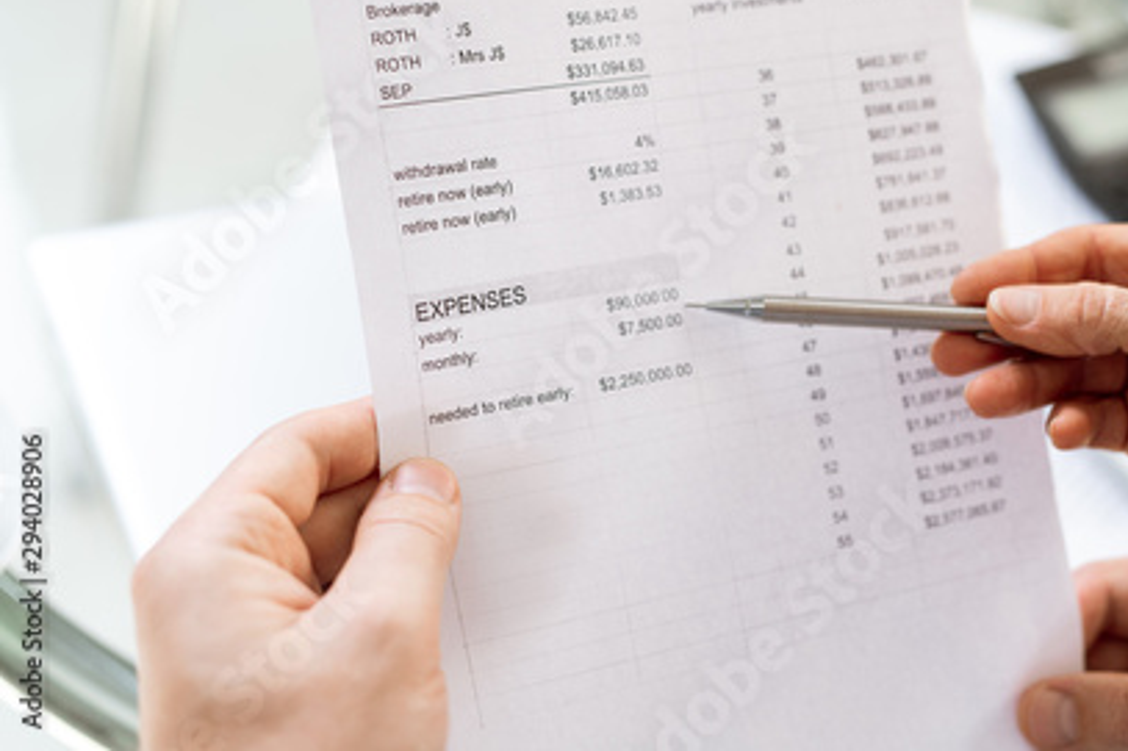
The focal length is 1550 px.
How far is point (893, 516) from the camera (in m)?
0.500
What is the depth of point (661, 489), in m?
0.473
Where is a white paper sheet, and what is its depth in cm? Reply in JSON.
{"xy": [641, 203], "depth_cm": 47.8}
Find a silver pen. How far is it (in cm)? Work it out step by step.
Pixel: (857, 314)
Edges: (688, 303), (990, 325)
Size in the image = √((990 - 688)² + (325 - 303)²) = 303 px
Actual size ≈ 9.5 cm
Depth = focal length · actual size / size in the image = 1550 · 9.5 / 303 = 48.6 cm
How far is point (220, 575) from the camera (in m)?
0.410
